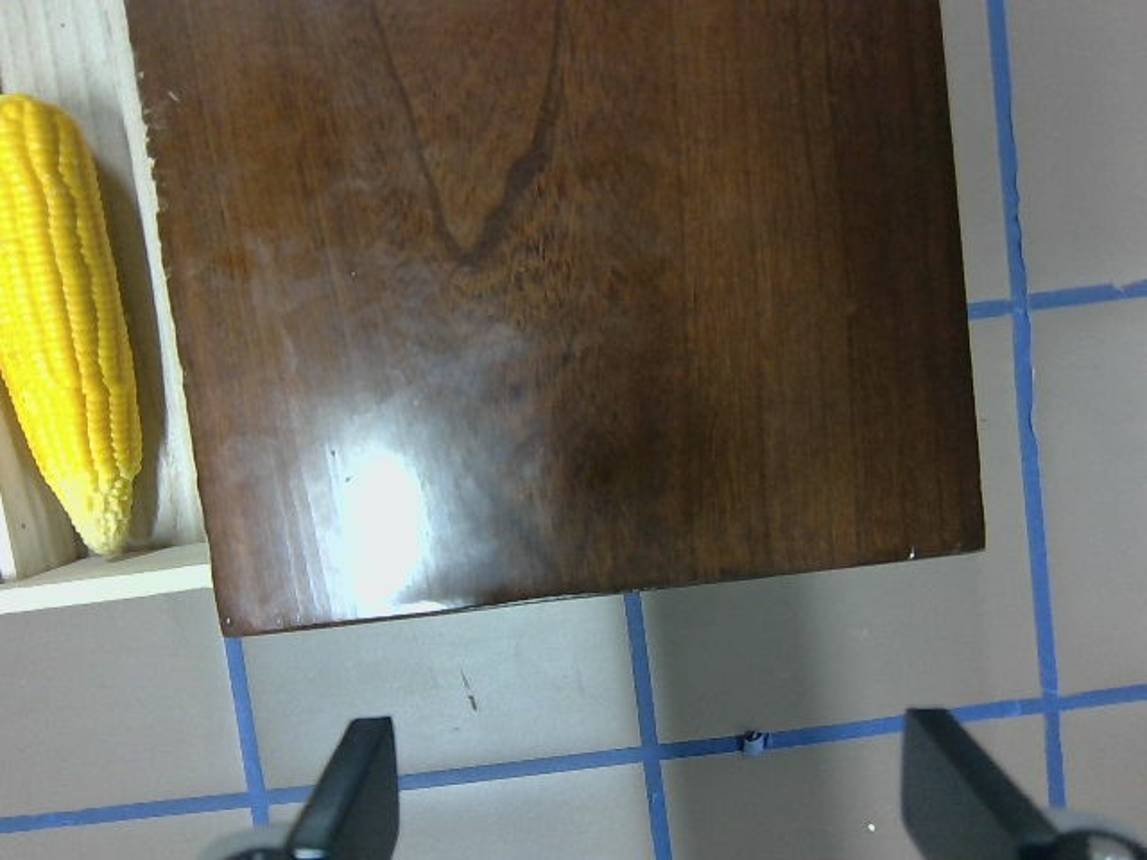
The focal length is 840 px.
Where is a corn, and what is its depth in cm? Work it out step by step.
Pixel: (65, 350)
Endpoints: (31, 99), (90, 546)
Apparent size = √((90 - 31)² + (546 - 99)²) = 451 px
True size ≈ 18.2 cm
Distance from the camera = focal length · true size / apparent size = 840 · 18.2 / 451 = 33.9 cm
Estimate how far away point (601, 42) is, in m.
0.215
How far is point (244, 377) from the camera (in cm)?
22.9
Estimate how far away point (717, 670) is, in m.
0.511
